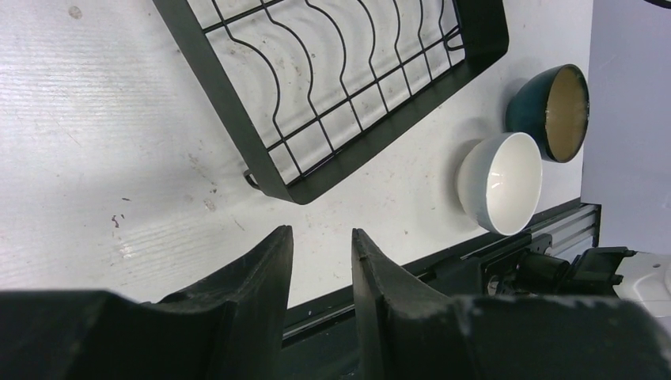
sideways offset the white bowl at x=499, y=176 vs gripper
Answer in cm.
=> My estimate is 21.6 cm to the right.
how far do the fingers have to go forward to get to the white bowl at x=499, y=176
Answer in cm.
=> 21.6 cm forward.
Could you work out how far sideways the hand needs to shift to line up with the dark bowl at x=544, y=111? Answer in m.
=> 0.251 m to the right to line up with the dark bowl at x=544, y=111.
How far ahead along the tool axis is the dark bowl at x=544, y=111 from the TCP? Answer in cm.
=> The dark bowl at x=544, y=111: 25.1 cm.
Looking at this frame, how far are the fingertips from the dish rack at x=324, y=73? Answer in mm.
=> About 199 mm straight-line.
